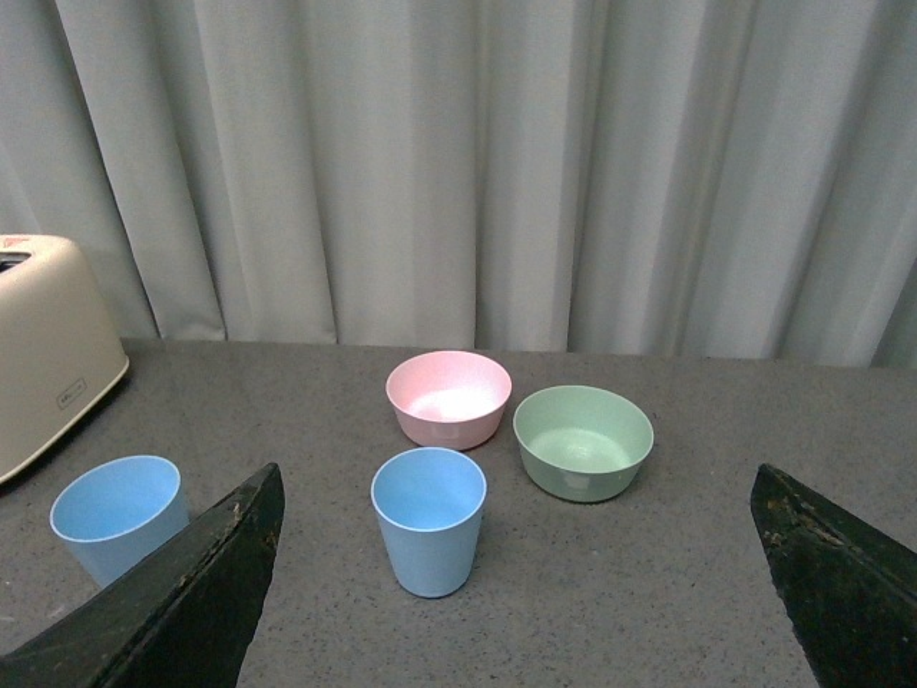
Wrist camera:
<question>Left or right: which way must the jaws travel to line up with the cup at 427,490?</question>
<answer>I'm going with left.</answer>
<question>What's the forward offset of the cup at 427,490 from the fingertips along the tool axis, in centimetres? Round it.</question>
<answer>24cm or so.</answer>
